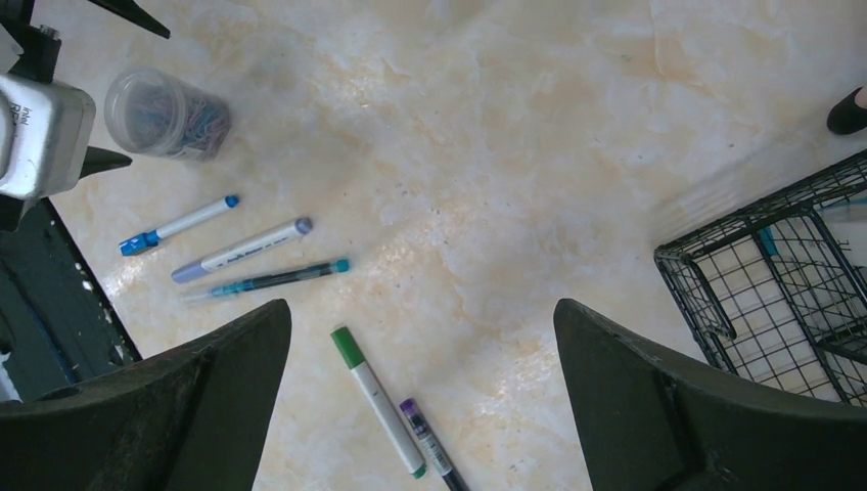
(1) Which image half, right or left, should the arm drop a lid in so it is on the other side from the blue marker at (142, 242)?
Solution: right
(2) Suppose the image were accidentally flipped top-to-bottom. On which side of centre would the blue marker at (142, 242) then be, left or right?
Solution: left
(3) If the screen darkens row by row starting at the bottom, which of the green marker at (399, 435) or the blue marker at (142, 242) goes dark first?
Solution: the green marker
